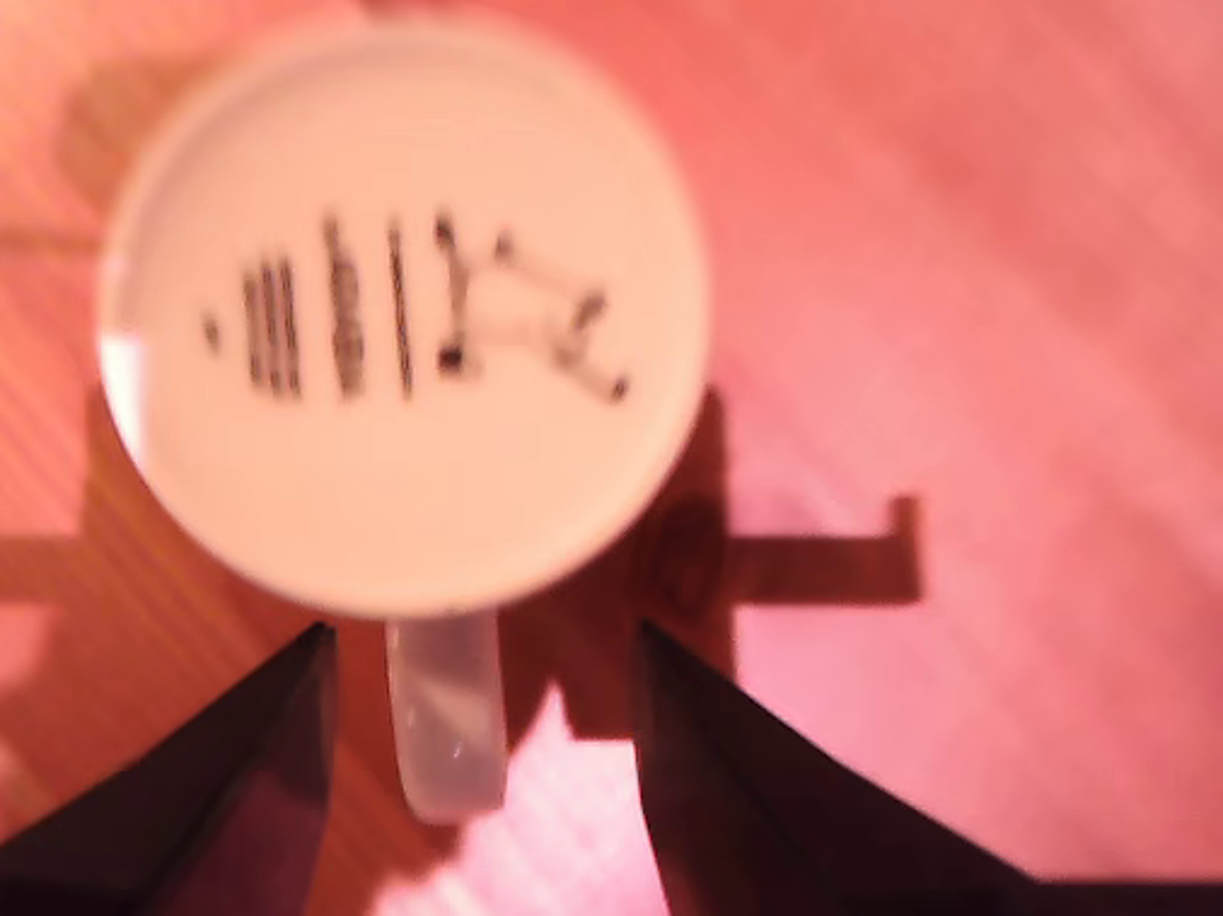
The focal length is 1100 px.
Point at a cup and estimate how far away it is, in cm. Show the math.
Position in the image: (404, 267)
Edge pixels: (216, 83), (598, 550)
Size in pixels = √((598 − 216)² + (550 − 83)²) = 603 px
Real size ≈ 7.1 cm
Distance = focal length × real size / size in pixels = 1100 × 7.1 / 603 = 13.0 cm
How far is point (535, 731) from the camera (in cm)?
20.3
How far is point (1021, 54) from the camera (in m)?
0.212
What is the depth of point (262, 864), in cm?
10.0
